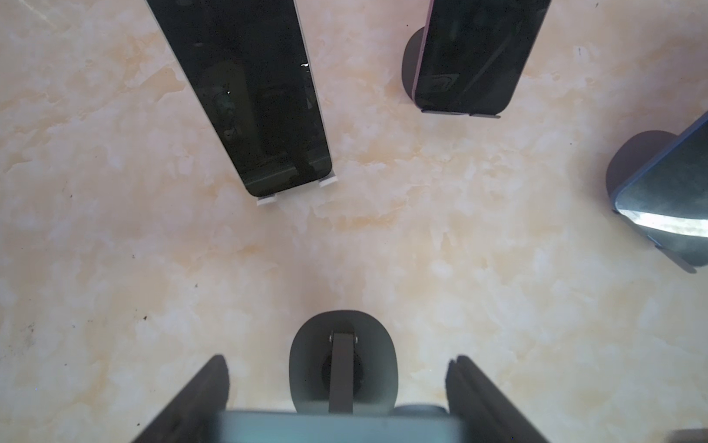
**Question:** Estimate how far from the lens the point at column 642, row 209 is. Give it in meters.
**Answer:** 0.215 m

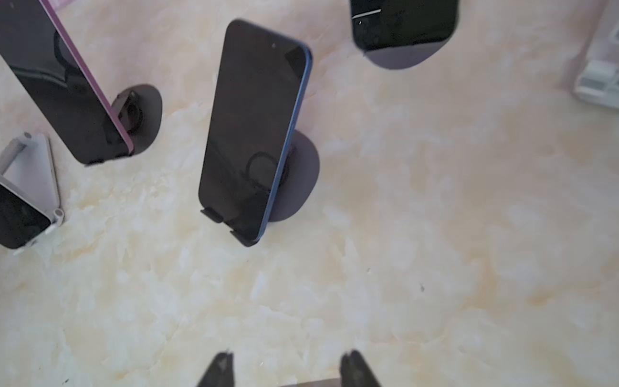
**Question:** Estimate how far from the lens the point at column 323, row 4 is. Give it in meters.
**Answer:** 0.313 m

